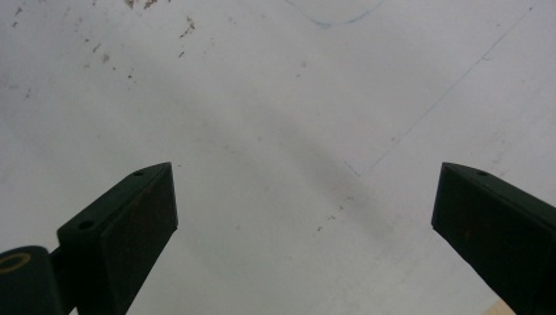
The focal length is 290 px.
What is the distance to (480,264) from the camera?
77mm

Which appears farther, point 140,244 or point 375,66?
point 375,66

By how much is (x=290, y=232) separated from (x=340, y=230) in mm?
34

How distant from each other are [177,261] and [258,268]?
6.1 cm

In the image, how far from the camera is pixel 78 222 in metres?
0.060

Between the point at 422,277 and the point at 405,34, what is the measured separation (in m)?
0.161

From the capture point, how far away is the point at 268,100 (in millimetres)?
195

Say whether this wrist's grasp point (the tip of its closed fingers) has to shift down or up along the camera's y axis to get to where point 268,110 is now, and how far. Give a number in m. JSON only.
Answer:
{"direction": "up", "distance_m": 0.038}

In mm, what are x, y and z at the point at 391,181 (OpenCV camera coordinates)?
(76, 17, 190)

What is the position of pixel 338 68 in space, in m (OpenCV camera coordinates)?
(0.041, -0.058, 0.188)

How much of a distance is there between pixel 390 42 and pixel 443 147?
7.7 cm

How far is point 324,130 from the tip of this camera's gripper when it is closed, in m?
0.086

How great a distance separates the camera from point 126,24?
201mm

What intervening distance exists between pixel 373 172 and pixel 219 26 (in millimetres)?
144

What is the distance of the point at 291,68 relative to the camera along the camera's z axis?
192 mm

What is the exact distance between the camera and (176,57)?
7.84 inches

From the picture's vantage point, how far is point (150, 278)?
0.697 ft

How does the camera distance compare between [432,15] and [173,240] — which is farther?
[173,240]

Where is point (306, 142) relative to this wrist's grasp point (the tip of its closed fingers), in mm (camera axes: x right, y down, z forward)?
(11, -16, 82)

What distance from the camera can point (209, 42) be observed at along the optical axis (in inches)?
7.72

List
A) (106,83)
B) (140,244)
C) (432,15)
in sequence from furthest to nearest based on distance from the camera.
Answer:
(106,83), (432,15), (140,244)

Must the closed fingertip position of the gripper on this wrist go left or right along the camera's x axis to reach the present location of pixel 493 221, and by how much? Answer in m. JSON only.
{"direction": "right", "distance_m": 0.046}

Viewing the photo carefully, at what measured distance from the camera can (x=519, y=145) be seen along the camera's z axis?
0.180 meters

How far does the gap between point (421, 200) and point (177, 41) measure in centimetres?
19.8

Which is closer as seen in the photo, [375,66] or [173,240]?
[375,66]

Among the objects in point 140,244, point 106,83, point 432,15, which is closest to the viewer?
point 140,244

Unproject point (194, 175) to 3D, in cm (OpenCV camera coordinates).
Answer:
(-5.9, 1.3, 20.3)
